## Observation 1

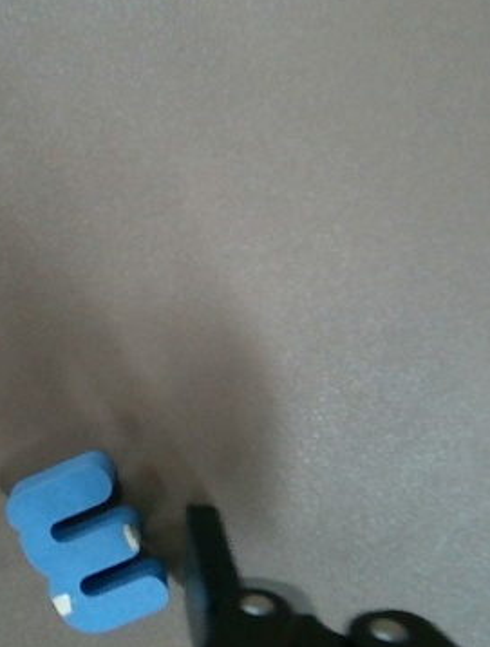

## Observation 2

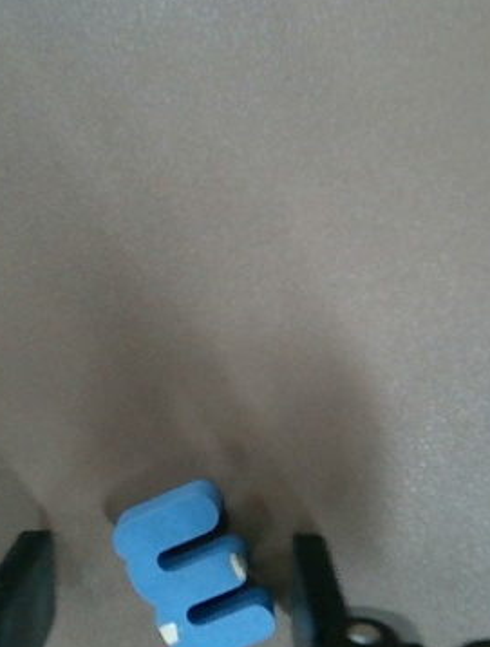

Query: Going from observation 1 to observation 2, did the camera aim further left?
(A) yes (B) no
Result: (A) yes
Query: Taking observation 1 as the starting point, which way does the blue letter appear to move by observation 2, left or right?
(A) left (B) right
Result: (B) right
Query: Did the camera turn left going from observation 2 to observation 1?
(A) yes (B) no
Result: (B) no
